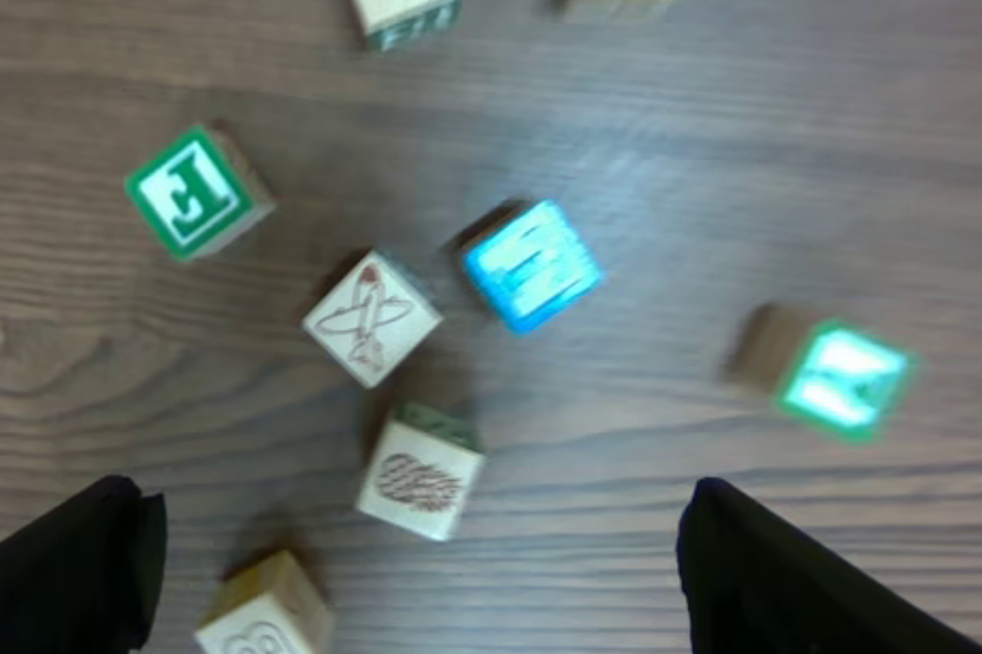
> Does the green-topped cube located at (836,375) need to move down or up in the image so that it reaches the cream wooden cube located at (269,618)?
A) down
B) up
A
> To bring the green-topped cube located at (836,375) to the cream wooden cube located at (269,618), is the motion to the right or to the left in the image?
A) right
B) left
B
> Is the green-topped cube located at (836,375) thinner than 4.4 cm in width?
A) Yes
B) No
A
